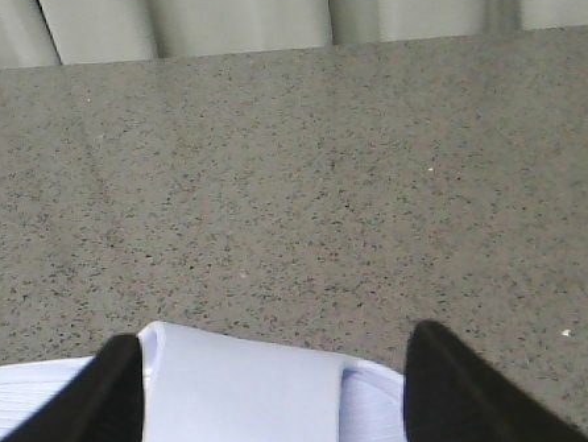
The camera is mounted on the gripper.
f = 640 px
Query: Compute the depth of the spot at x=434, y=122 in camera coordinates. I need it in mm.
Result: 478 mm
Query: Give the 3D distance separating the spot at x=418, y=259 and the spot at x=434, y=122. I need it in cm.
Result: 15 cm
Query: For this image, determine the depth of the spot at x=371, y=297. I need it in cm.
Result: 35 cm
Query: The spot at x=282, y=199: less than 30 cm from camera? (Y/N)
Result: N
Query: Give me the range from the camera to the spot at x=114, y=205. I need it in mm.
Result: 439 mm
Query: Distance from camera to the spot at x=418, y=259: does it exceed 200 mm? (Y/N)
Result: Y
